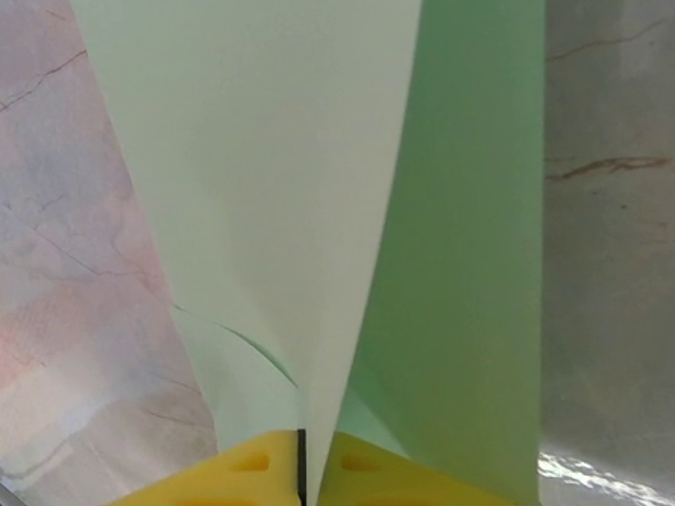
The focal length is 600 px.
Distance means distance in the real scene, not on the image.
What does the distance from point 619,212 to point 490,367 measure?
31 mm

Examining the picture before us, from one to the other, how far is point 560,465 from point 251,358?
66 mm

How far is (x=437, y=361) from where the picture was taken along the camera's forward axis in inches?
3.79

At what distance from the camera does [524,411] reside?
0.306 feet

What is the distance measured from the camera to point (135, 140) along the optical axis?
12.3cm

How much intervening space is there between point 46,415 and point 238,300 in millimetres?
183

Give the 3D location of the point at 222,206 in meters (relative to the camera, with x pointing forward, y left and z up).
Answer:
(0.115, 0.022, 0.009)

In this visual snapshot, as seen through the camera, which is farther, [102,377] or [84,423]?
[84,423]

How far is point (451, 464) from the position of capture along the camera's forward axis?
10.5 centimetres

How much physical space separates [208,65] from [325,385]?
64 millimetres

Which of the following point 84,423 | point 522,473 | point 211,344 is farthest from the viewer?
point 84,423

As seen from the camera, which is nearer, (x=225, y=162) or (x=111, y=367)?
(x=225, y=162)

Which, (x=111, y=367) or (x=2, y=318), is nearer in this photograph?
(x=111, y=367)

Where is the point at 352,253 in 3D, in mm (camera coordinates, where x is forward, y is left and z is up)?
(99, -2, 0)

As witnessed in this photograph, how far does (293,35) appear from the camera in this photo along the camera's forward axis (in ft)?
0.285

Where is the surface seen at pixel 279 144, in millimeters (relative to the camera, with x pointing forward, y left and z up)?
(98, 10, 18)

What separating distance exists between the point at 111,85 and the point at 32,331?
138mm

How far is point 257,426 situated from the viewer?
0.473ft

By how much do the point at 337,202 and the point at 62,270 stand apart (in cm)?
11.7

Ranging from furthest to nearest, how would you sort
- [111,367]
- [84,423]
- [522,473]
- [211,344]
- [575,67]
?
1. [84,423]
2. [111,367]
3. [211,344]
4. [522,473]
5. [575,67]

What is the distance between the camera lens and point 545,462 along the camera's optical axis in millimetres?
97

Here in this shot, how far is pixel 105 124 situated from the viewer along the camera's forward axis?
0.419 ft

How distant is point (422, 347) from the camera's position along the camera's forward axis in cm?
9.6
